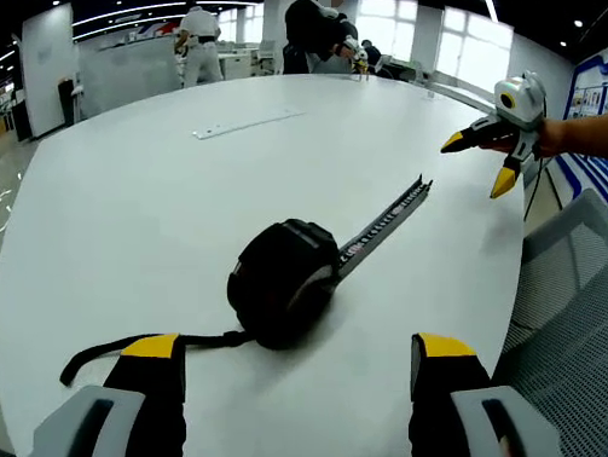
point (345, 406) or point (405, 220) farther away = Point (405, 220)
d(point (505, 97), point (243, 63)) = 356.0 centimeters
point (243, 63) depth (from camera) = 290.9 centimeters
